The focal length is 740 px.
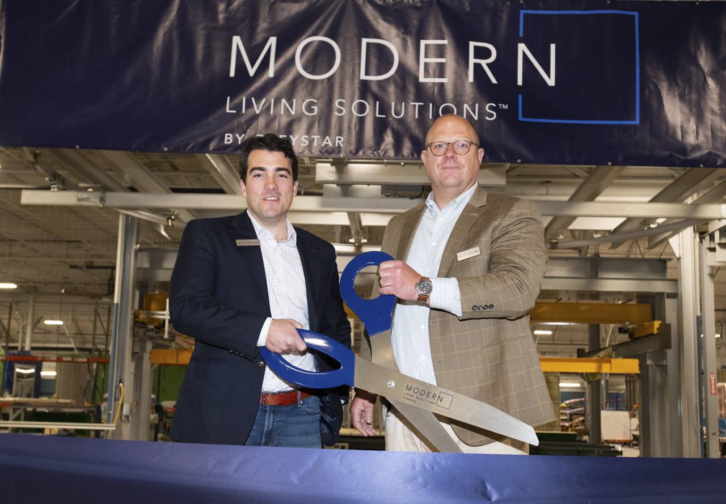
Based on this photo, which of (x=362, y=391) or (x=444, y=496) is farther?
(x=362, y=391)

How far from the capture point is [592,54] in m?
3.25

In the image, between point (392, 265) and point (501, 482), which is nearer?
point (501, 482)

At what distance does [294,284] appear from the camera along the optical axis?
2061 mm

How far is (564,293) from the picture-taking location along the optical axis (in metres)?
7.66

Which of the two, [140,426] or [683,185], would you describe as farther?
[140,426]

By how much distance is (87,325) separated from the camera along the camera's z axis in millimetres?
27031

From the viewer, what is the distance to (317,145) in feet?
10.8

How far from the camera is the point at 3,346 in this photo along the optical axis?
24.9m

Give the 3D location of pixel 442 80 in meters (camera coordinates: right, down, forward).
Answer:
(0.35, -0.75, 3.26)

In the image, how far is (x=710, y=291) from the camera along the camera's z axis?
5770 millimetres

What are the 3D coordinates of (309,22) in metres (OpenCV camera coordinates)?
(-0.24, -1.03, 3.32)

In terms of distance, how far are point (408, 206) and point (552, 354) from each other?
25.9 metres

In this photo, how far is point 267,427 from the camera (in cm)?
191

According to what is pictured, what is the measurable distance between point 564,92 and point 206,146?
1.59 metres

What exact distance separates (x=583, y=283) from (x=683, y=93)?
3.69 metres

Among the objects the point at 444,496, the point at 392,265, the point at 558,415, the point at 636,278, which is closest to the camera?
the point at 444,496

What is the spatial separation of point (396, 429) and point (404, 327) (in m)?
0.29

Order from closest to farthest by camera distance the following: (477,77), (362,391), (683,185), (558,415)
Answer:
1. (362,391)
2. (477,77)
3. (683,185)
4. (558,415)

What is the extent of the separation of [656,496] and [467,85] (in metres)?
2.36

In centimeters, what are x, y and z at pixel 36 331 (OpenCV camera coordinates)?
(-1240, 302, 2811)

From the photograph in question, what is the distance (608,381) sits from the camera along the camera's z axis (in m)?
27.6

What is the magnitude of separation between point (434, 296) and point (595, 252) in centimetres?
857
